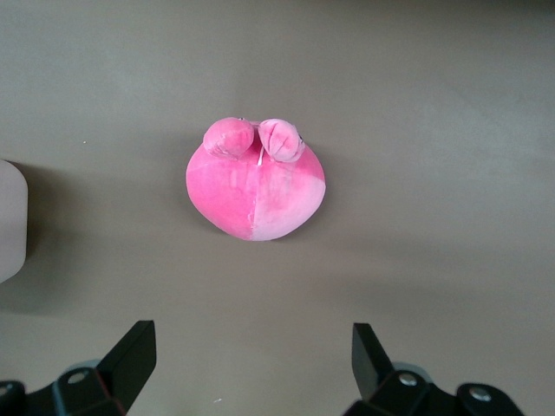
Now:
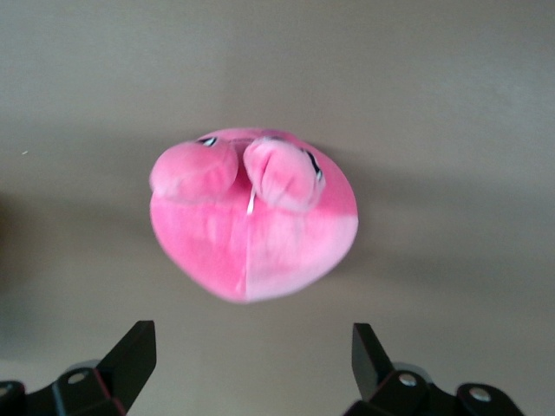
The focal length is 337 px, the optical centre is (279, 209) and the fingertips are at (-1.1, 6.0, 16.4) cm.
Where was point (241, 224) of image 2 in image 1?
[254, 172]
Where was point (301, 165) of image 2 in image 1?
[292, 131]
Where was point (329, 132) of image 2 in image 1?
[307, 130]
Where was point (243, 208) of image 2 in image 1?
[255, 162]
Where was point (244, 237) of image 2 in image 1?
[255, 180]
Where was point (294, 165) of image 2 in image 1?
[288, 130]
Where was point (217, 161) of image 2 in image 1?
[245, 127]
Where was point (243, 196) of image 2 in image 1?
[255, 155]
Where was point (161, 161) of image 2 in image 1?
[214, 126]
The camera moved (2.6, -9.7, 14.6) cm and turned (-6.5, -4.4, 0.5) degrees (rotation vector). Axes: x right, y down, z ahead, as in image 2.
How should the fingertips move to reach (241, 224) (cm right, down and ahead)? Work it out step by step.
Match in image 1: (254, 172)
Lens distortion: small
Without the rotation = (254, 172) rotated by (6.5, 4.4, -0.5) degrees = (279, 133)
Shift in y = 133 - 224 = -91 px
Pixels from centre = 133 - 209 = -76 px
Depth = (focal length · move down - pixels from centre · move ahead) / shift = (337 · (-9.7) - (-76) · 14.6) / (-91) = (-3268.9 - (-1109.6)) / (-91) = -2159.3 / (-91) = 23.7 cm
Right of the camera = (x - centre x) · depth / focal length = (241 - 279) · 23.7 / 337 = -2.7 cm
Down from the camera = (y - centre y) · depth / focal length = (224 - 209) · 23.7 / 337 = 1.1 cm
Offset = (right, down, depth) - fingertips = (-2.7, 1.1, 23.7) - (-1.1, 6.0, 16.4) = (-1.6, -4.9, 7.3) cm
Is that point where the fingertips would close? no
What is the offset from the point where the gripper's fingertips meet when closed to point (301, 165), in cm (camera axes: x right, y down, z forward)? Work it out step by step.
Match in image 1: (292, 131)
Lens distortion: small
Without the rotation = (292, 131) rotated by (6.5, 4.4, -0.5) degrees = (318, 89)
Shift in y = 89 - 165 = -76 px
Pixels from centre = 89 - 209 = -120 px
Depth = (focal length · move down - pixels from centre · move ahead) / shift = (337 · (-9.7) - (-120) · 14.6) / (-76) = (-3268.9 - (-1752)) / (-76) = -1516.9 / (-76) = 20.0 cm
Right of the camera = (x - centre x) · depth / focal length = (301 - 279) · 20.0 / 337 = 1.3 cm
Down from the camera = (y - centre y) · depth / focal length = (165 - 209) · 20.0 / 337 = -2.6 cm
Offset = (right, down, depth) - fingertips = (1.3, -2.6, 20.0) - (-1.1, 6.0, 16.4) = (2.4, -8.6, 3.6) cm
Is that point where the fingertips would close? no
